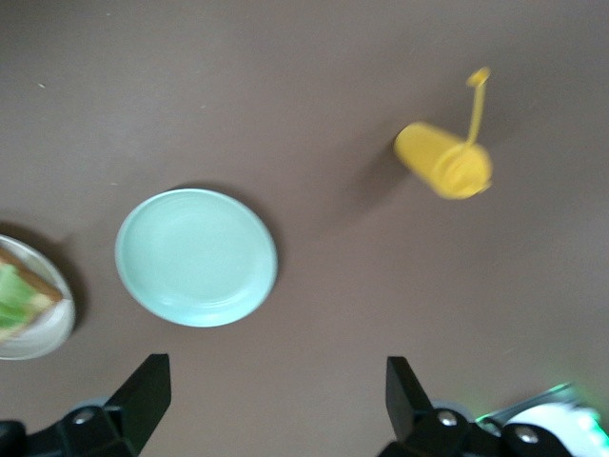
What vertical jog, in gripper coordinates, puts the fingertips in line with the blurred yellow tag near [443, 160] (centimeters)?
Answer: Go 10.2 centimeters up.
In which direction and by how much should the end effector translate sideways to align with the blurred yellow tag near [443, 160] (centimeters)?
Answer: 13.3 centimeters right, roughly.
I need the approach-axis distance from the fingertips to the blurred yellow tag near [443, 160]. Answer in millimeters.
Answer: 171 millimeters in the pointing direction.
